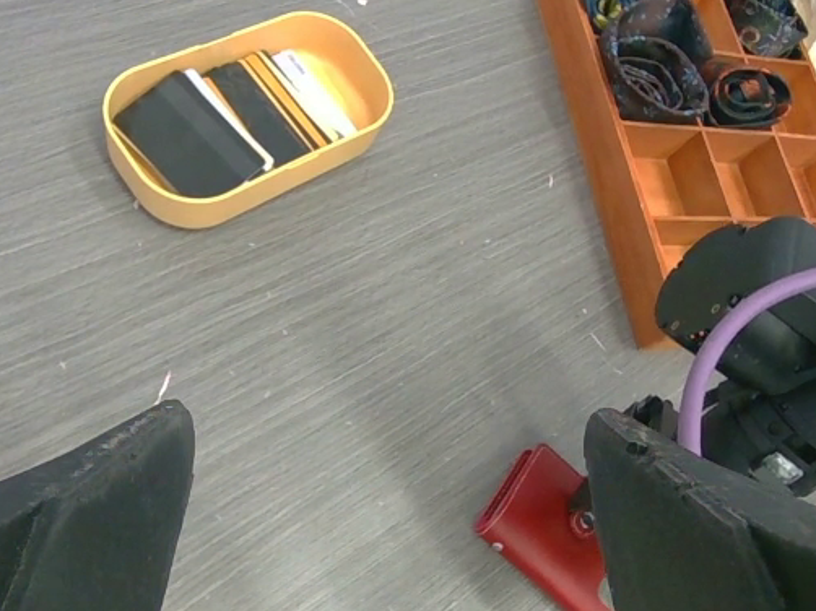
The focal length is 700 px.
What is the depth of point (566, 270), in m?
0.540
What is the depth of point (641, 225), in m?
0.525
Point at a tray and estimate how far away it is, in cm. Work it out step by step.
Location: (314, 34)
Opposite edges: (214, 41), (282, 192)
Apparent size = √((282 - 214)² + (192 - 41)²) = 166 px
Real size ≈ 11.1 cm
Depth = focal length · real size / apparent size = 700 · 11.1 / 166 = 46.8 cm
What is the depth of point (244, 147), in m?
0.441
